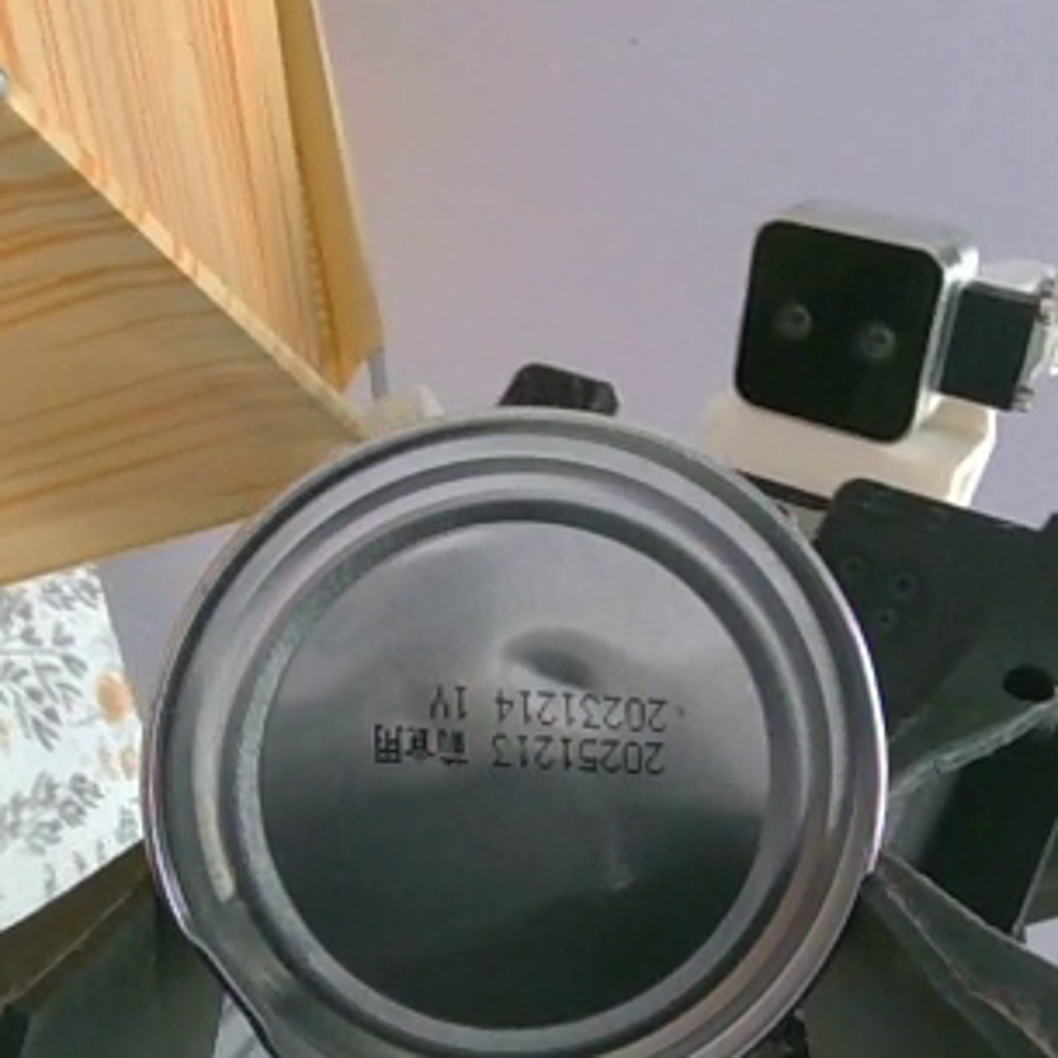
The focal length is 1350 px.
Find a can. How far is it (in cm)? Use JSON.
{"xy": [515, 761], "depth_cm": 11.8}
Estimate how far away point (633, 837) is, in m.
0.12
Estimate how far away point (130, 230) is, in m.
0.18
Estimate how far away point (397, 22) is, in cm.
79.5
